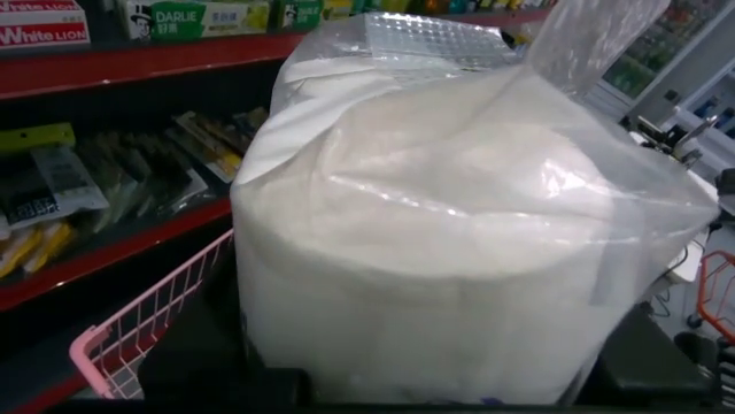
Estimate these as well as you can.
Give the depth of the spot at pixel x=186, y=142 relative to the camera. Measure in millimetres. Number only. 949
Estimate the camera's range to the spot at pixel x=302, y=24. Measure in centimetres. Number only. 72.5
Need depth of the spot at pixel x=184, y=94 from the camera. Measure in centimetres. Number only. 96.5
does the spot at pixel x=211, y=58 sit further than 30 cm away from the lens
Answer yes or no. yes
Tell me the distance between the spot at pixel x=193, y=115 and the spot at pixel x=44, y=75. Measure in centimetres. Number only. 54.2
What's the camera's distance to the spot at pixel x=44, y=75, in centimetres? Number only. 46.2
